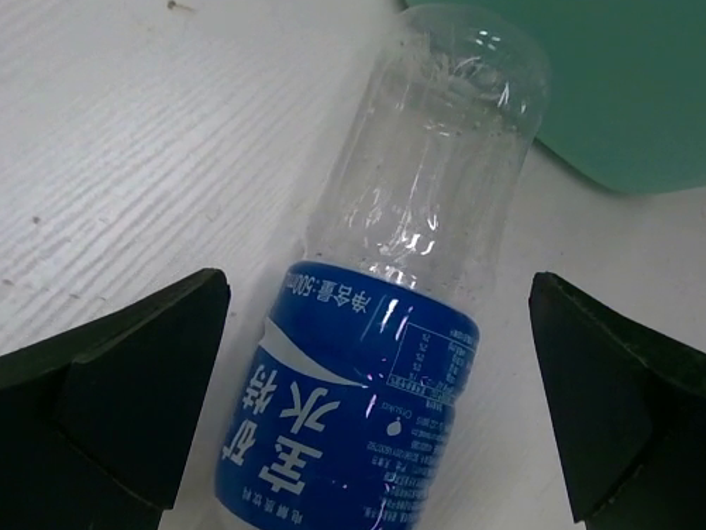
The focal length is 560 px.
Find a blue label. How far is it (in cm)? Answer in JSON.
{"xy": [341, 423], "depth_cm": 14.0}
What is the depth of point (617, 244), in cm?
25.8
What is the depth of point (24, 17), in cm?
17.8
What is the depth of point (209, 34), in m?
0.200
